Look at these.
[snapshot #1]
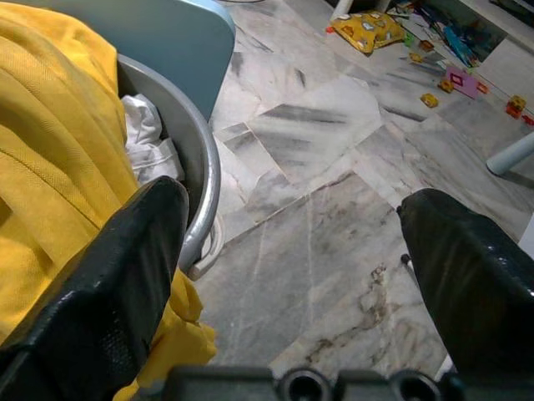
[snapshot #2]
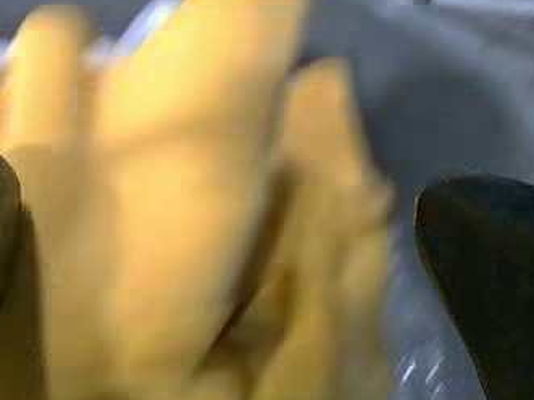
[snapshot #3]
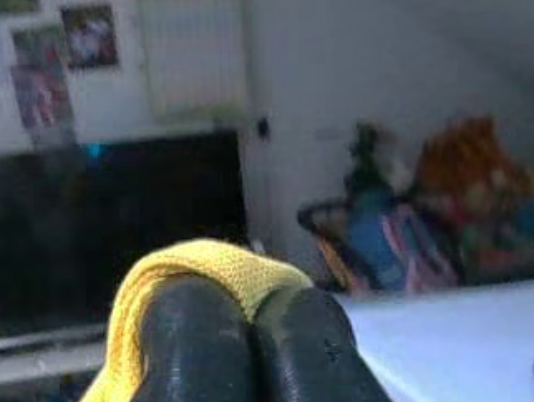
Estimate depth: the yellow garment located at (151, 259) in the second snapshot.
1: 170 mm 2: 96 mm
2
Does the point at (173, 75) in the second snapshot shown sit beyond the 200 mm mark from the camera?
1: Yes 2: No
2
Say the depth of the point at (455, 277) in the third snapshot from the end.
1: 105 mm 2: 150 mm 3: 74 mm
3
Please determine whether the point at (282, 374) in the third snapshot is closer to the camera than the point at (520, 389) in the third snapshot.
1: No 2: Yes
2
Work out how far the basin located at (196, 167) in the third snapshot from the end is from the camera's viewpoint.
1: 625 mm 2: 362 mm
2
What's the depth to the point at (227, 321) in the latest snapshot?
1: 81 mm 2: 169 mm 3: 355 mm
1
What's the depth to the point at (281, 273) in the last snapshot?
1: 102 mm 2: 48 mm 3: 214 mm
1
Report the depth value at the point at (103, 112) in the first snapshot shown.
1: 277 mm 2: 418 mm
1
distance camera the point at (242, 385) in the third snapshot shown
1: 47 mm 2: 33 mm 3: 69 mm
3
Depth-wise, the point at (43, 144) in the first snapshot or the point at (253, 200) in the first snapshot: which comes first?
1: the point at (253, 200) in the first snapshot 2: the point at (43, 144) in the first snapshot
2
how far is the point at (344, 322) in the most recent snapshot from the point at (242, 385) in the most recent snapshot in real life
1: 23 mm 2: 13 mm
1
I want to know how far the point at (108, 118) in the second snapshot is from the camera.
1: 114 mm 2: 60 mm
1
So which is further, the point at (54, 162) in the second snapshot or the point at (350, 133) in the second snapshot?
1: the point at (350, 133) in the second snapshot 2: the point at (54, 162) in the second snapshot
1
